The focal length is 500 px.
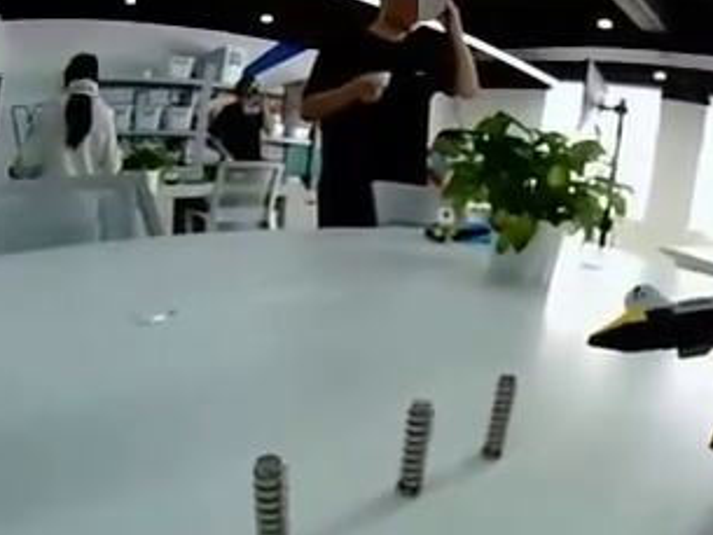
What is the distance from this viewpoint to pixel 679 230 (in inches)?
167.69

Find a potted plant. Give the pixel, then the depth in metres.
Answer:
(531,188), 0.846 metres

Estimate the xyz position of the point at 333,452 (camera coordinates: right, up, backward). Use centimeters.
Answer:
(-1.8, -11.7, -30.3)

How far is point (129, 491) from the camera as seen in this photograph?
242mm

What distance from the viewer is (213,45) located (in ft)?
17.113

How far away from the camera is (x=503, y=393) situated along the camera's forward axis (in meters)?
0.300

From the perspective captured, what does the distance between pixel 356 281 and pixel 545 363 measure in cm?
38.2

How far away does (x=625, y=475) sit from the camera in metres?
0.279

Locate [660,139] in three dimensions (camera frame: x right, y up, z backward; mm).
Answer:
(3188, 1547, -4546)

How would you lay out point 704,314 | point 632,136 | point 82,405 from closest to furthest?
point 704,314 < point 82,405 < point 632,136

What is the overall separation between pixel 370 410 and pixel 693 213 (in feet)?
16.793

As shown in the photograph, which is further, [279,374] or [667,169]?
[667,169]

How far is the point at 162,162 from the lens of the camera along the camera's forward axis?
360.1 cm

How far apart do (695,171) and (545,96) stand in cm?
219.6

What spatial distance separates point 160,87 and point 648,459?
575.6 cm

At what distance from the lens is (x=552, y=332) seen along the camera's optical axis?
61.2cm

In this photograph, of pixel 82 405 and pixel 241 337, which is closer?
pixel 82 405

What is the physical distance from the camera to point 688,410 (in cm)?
38.8
